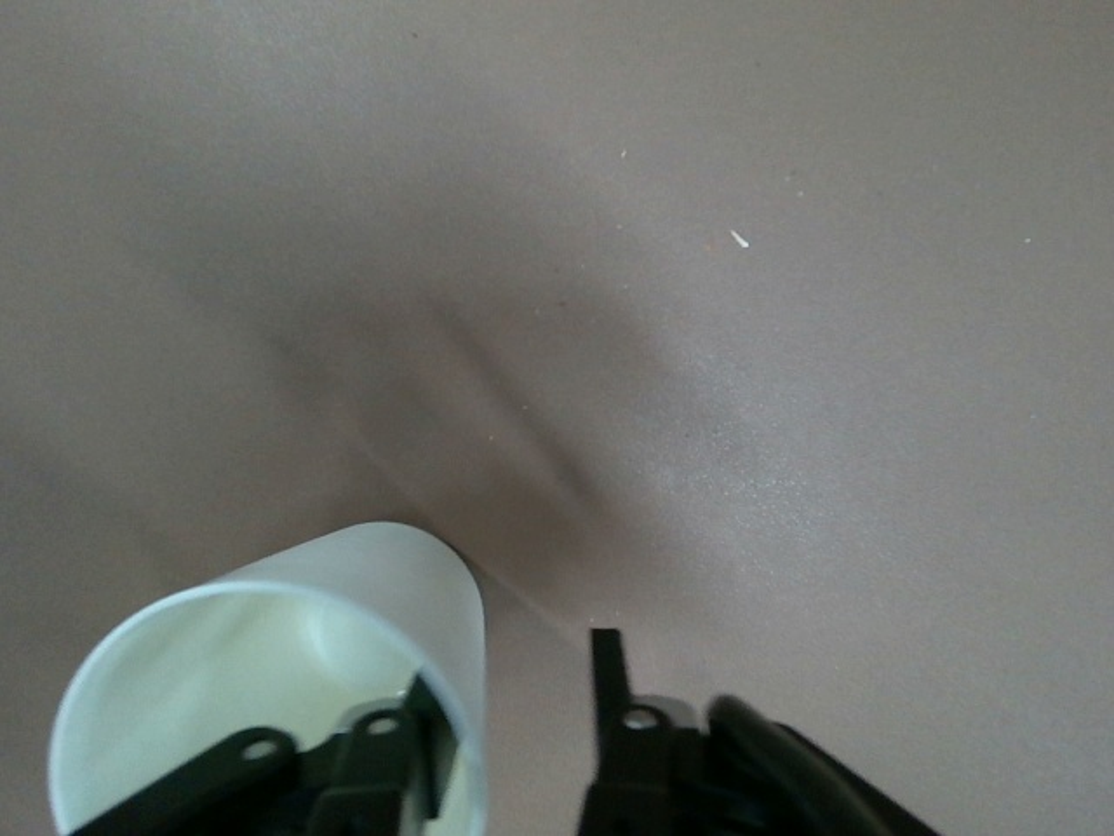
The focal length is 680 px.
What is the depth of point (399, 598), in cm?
13.2
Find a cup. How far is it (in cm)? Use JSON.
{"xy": [326, 626], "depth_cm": 19.8}
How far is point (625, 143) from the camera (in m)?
0.183
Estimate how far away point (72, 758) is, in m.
0.119
